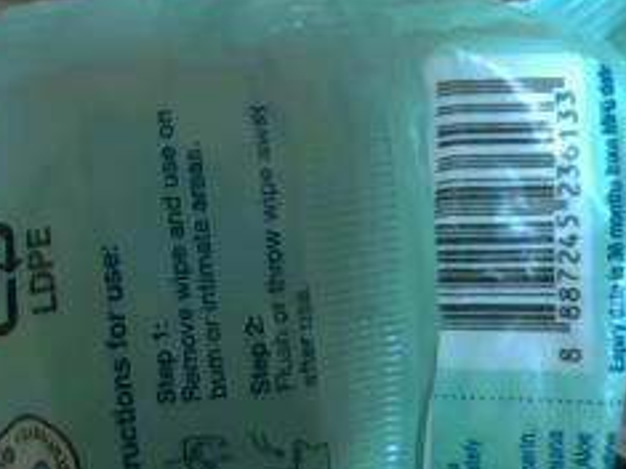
Which way does the printed barcode travel if it's shoved outward, away from the photo's middle, left or right?
right

If you stood behind the lens, would the printed barcode be on your right compared to the pale green wipes packet at (249,198)?
yes

